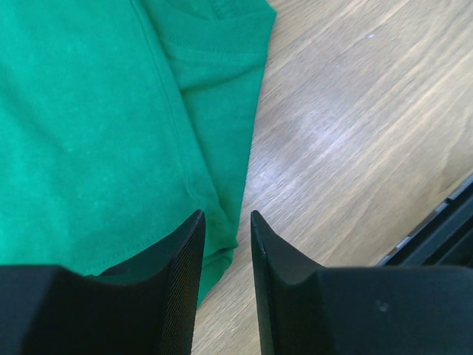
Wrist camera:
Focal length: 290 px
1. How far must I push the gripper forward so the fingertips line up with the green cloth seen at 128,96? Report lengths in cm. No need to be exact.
Approx. 5 centimeters.
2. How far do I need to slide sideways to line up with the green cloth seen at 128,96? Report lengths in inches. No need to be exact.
Just about 2 inches left.
